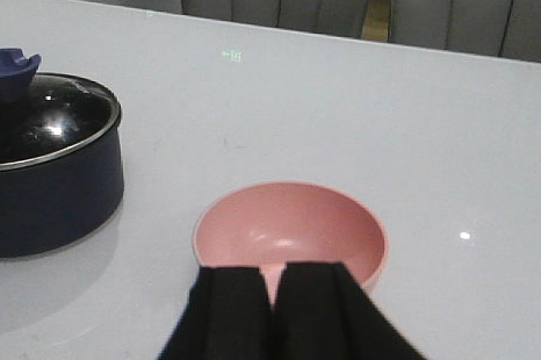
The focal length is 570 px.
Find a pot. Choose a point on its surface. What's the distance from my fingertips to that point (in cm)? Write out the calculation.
Where the fingertips would meet: pixel (273, 308), depth ≈ 11.7 cm
Pot: pixel (11, 150), depth ≈ 42.8 cm
Forward = object depth - fingertip depth = 42.8 - 11.7 = 31.1 cm
Right of the fingertips ≈ -18.8 cm
Down from the fingertips ≈ -3.3 cm
Straight-line distance = √(forward² + right² + down²) = √(31.1² + (-18.8)² + (-3.3)²) = 36.5 cm
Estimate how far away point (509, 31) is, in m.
1.213
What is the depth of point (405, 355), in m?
0.082
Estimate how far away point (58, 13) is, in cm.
101.1
